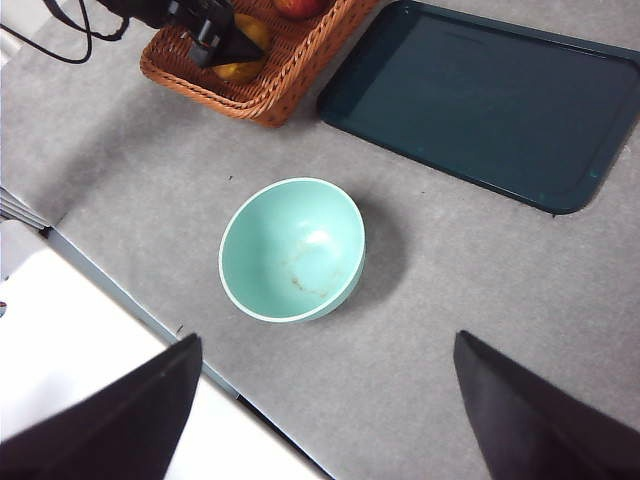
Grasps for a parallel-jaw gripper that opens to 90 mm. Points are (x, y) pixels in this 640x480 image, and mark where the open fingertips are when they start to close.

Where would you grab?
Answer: [[329, 237], [389, 224]]

